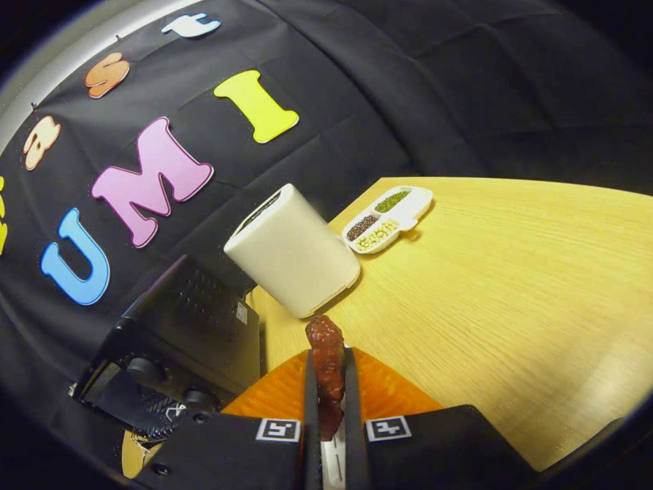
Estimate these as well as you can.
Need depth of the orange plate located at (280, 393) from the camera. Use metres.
The orange plate located at (280, 393) sits about 0.09 metres away.
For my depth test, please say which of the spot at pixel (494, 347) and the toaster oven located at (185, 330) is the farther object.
The toaster oven located at (185, 330) is further.
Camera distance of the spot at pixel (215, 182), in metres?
That's 0.70 metres.
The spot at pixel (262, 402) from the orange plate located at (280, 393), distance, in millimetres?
About 9 millimetres apart.
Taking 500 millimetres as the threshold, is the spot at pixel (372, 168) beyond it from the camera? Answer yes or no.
Yes
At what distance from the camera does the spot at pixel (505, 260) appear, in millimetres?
It's 203 millimetres away.
